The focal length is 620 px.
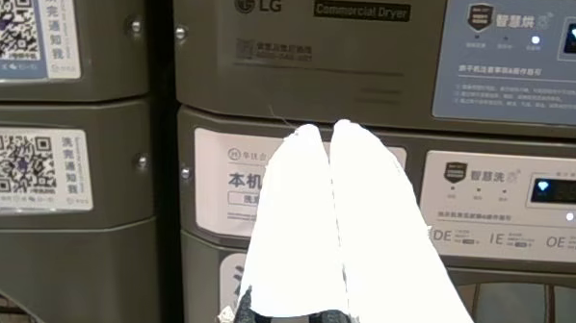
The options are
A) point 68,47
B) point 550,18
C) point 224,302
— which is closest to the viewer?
point 550,18

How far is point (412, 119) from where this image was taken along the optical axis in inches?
21.06

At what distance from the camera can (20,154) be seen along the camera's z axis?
591 millimetres

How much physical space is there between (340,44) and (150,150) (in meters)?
0.226

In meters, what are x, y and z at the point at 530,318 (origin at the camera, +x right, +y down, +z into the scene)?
(0.240, 0.157, 0.625)

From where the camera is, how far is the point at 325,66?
0.524 metres

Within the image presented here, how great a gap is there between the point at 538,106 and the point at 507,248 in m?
0.139

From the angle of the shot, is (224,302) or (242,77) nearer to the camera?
(242,77)

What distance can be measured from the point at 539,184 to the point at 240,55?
28.3 centimetres

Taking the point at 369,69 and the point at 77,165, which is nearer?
the point at 369,69

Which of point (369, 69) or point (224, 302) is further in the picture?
point (224, 302)

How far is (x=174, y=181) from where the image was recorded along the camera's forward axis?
0.664m

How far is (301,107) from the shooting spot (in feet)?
1.776

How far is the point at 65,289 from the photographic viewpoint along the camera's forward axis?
0.656 meters

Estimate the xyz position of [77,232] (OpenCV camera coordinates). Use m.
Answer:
(-0.213, 0.071, 0.629)

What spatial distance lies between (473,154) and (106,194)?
1.144 ft

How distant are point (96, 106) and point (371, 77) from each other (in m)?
0.253

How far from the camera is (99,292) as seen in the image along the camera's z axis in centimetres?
66.1

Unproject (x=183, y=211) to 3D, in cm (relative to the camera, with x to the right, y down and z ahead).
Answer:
(-10.5, 4.9, 62.3)

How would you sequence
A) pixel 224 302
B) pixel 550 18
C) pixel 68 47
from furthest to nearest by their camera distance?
pixel 224 302 > pixel 68 47 > pixel 550 18

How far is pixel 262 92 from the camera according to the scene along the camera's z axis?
54.2 centimetres

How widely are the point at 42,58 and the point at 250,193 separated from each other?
22.2cm

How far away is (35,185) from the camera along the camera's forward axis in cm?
60.4
